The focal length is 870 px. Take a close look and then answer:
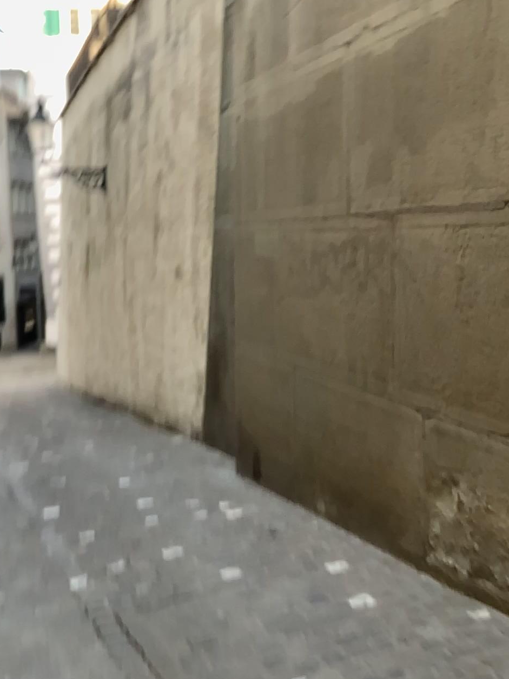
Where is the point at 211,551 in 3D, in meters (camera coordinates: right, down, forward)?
(-0.21, 1.06, 4.44)

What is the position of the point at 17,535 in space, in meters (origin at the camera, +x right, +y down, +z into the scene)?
(-1.36, 1.12, 5.06)

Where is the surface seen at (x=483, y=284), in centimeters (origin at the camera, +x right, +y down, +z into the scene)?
(86, -21, 329)

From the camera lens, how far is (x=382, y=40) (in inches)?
150

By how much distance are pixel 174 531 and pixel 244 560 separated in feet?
2.37

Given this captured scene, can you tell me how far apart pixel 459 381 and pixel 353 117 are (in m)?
1.43

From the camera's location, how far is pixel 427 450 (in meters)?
3.81

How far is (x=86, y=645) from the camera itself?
134 inches

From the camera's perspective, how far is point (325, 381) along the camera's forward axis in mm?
4806

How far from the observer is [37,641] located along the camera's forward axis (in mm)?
3483

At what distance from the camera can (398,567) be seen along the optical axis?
157 inches

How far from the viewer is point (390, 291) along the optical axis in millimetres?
3973

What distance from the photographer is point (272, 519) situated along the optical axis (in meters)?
4.94

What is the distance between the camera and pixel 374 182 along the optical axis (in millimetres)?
4017
